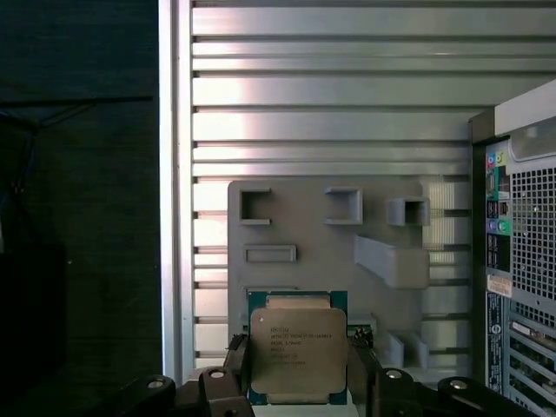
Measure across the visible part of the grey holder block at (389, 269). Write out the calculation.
Real span ≈ 2.8 cm
Opposite edges: (387, 284), (394, 246)
Span in the image = √((394 - 387)² + (284 - 246)²) = 39 px
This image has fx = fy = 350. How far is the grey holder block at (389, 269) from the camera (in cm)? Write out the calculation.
Depth = focal length · real span / span in the image = 350 · 2.8 / 39 = 25.1 cm
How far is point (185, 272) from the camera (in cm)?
38.7
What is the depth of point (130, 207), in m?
1.20
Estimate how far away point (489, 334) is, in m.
0.37
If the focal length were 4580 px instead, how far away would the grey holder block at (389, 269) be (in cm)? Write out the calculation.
Depth = focal length · real span / span in the image = 4580 · 2.8 / 39 = 328.8 cm
